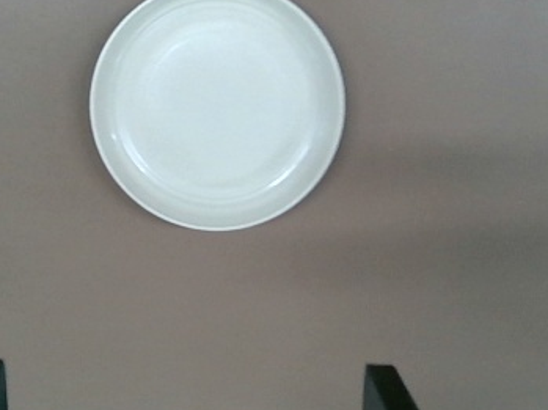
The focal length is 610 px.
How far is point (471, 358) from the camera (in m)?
0.548
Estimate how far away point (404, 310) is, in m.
0.538
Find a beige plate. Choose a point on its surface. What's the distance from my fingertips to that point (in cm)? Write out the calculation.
Where the fingertips would meet: at (190, 377), depth: about 16.4 cm
Beige plate: at (217, 104), depth: about 49.6 cm
Ahead = object depth - fingertip depth = 49.6 - 16.4 = 33.2 cm
Right of the fingertips: about 0.1 cm
Down from the fingertips: about -10.2 cm
Total distance = sqrt(ahead^2 + right^2 + down^2) = sqrt(33.2^2 + 0.1^2 + (-10.2)^2) = 34.7 cm
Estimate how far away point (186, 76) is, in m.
0.491
